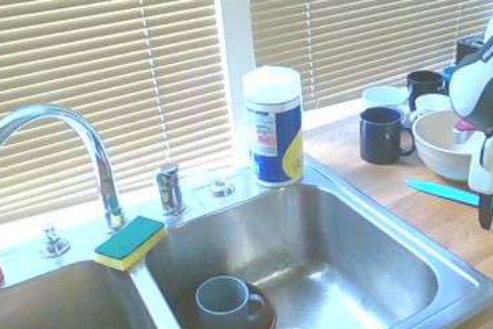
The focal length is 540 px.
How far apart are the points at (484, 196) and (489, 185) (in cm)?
6.3
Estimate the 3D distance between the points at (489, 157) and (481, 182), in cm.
4.3
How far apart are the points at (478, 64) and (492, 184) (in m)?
0.221
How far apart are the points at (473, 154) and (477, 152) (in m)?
0.006
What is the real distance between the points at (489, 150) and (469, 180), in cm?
5.7
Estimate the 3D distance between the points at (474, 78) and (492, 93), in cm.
3.1
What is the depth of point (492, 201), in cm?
84.4
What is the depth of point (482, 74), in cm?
65.8
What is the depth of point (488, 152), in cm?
78.0
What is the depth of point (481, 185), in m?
0.795
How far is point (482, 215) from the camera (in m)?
0.868
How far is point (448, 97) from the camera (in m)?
0.726
